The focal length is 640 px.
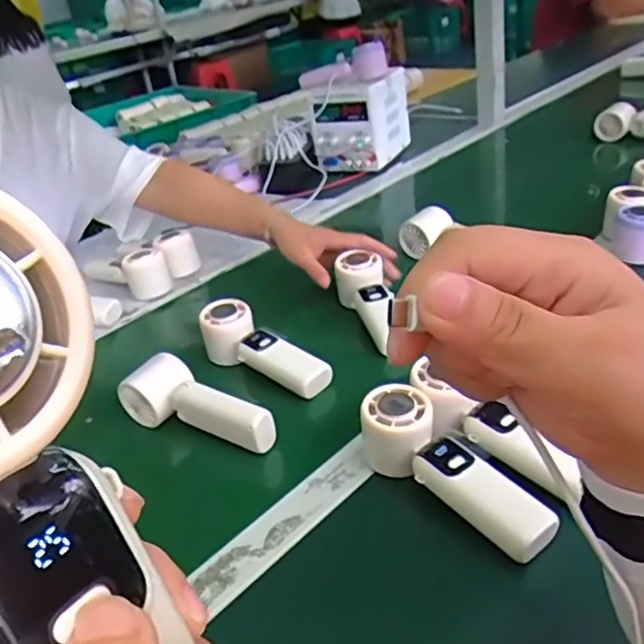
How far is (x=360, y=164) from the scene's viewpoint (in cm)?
118.7

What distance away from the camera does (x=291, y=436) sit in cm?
62.6

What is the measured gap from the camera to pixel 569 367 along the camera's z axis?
17.9cm

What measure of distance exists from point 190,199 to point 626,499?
0.691m

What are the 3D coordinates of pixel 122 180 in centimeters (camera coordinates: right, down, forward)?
(-29.2, -20.7, 94.0)

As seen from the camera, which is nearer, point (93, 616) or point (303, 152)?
point (93, 616)

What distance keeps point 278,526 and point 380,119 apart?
34.83 inches

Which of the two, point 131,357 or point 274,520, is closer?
point 274,520

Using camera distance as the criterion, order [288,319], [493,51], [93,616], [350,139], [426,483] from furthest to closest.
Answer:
1. [493,51]
2. [350,139]
3. [288,319]
4. [426,483]
5. [93,616]

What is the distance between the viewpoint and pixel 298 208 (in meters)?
1.099

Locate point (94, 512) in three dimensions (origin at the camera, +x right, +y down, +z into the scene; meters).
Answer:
(-0.048, 0.040, 0.133)

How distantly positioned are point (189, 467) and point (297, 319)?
240 millimetres

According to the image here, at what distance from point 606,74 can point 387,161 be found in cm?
61.8

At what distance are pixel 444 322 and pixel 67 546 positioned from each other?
0.360 feet

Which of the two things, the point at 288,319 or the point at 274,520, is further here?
the point at 288,319

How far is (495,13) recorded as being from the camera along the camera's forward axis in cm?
133.1

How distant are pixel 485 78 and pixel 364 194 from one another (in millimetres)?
463

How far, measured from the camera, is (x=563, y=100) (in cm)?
148.0

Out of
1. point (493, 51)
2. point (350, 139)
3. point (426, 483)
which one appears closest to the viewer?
point (426, 483)

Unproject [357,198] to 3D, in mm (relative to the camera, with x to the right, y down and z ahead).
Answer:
(61, -211, 1106)

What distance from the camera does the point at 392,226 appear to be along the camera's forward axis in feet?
4.099

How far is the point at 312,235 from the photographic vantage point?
80.6 cm

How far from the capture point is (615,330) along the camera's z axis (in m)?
0.183
